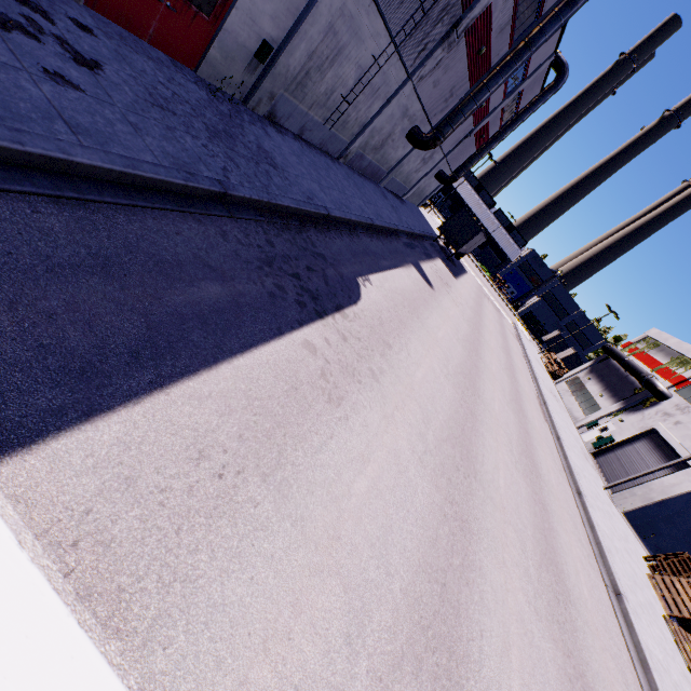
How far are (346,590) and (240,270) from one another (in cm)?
500

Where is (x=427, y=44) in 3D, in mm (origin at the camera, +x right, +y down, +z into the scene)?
(3598, -13272, 15250)

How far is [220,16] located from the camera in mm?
8812

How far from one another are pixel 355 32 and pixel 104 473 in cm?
1522

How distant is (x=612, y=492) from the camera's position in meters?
22.5

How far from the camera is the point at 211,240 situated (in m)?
5.97

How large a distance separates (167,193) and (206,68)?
6.58 meters

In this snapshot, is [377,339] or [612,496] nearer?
[377,339]

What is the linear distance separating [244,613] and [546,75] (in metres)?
41.1

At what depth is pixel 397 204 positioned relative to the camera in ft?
89.1

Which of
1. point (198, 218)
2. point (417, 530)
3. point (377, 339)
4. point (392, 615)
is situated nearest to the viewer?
point (392, 615)

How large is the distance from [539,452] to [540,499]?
4.29 metres

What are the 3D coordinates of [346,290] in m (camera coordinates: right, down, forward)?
(0.01, -1.46, 9.25)

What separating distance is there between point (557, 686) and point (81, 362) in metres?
8.79

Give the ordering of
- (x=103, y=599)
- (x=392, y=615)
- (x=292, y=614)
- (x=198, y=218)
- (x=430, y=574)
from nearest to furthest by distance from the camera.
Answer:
1. (x=103, y=599)
2. (x=292, y=614)
3. (x=392, y=615)
4. (x=430, y=574)
5. (x=198, y=218)

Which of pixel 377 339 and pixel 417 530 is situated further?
pixel 377 339

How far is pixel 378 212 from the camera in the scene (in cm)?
1852

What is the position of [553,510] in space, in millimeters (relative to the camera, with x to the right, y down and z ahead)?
(7040, 5577, 11703)

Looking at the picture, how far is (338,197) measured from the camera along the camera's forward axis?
44.9 feet

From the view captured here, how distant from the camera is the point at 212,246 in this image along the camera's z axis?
5.88 m

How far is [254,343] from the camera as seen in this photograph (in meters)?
5.23

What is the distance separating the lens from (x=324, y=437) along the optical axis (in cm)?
518
